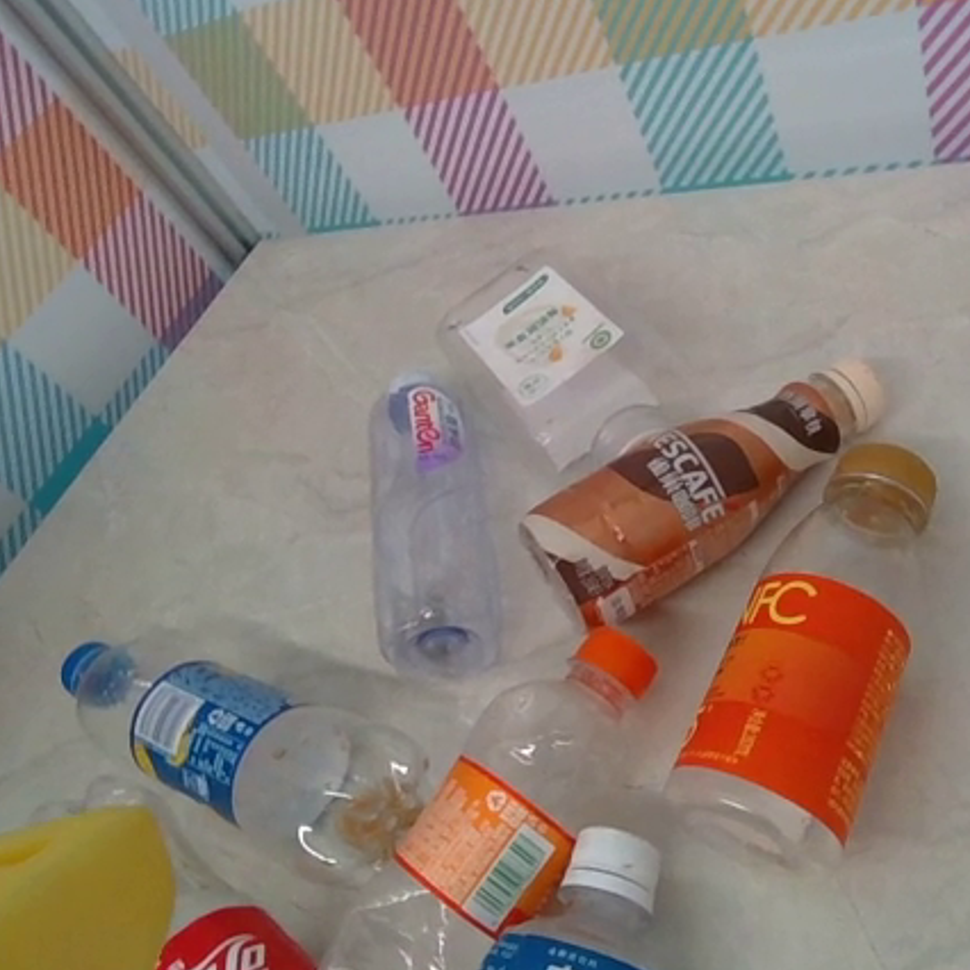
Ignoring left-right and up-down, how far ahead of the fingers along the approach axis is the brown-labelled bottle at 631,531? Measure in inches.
9.5

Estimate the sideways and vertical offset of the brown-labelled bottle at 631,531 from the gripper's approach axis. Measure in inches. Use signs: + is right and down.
[0.4, 3.5]

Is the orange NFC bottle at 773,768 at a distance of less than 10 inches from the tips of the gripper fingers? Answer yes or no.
Yes

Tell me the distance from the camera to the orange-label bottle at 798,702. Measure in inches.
10.8

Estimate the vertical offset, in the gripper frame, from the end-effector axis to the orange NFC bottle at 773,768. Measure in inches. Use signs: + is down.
4.4

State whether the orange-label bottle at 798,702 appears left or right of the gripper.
right

